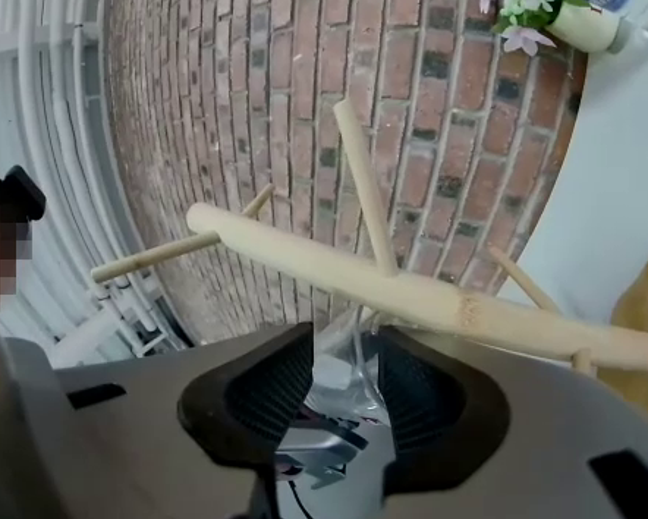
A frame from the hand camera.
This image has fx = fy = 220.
- Which of point <442, 142> and point <311, 167> is at the greater distance from the camera?
- Point <311, 167>
- I want to know how far point <436, 293> is from the camera. In cm, please. A rough figure will do. Spell it out.
- Nine centimetres
- Can you tell me whether point <493, 330> or point <257, 109> is closer to the camera?
- Point <493, 330>
- How far does the camera sit from point <420, 362>? In cm, please. A rough figure will do. Spell it out.
- Seven centimetres
